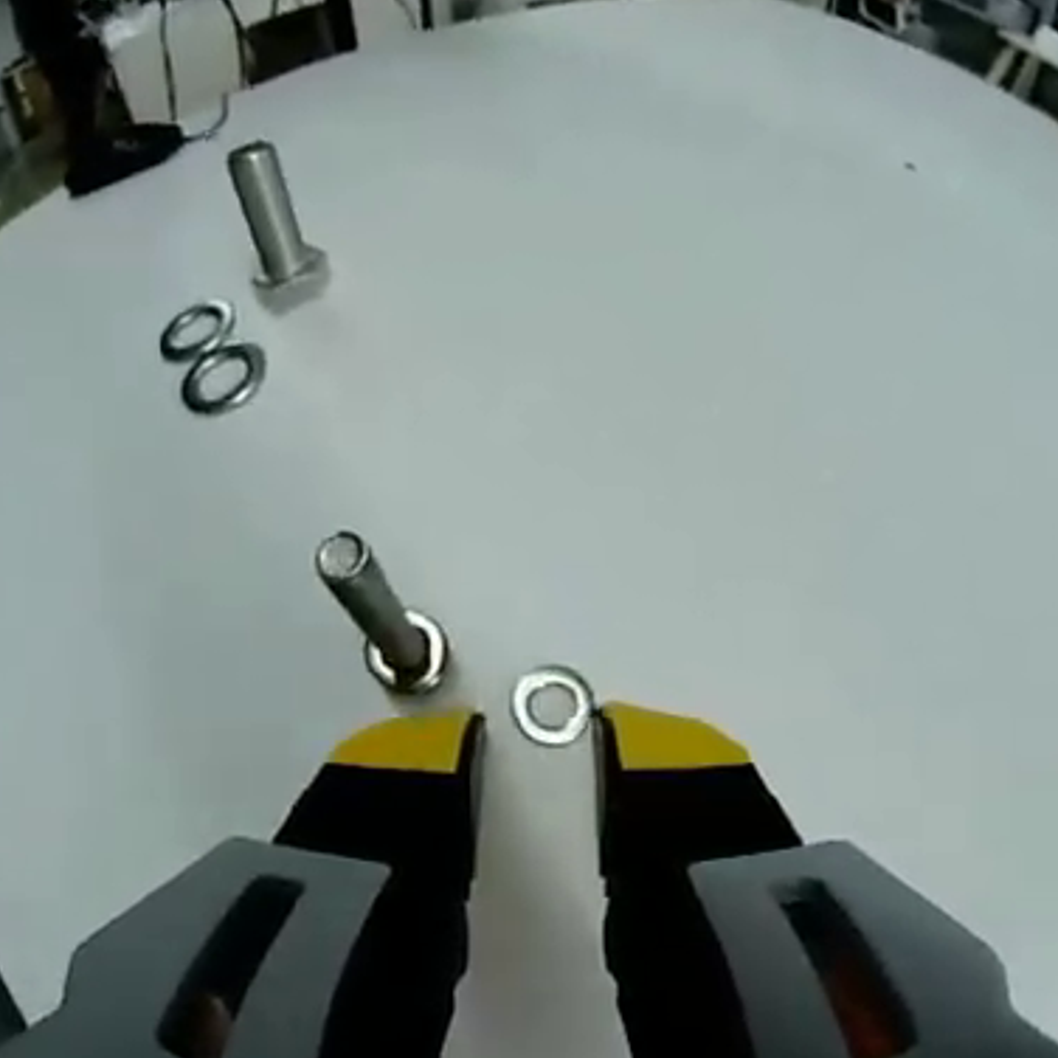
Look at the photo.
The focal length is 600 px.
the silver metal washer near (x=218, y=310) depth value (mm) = 231
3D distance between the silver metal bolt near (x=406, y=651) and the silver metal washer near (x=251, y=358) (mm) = 141
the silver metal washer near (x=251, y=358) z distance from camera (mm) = 210
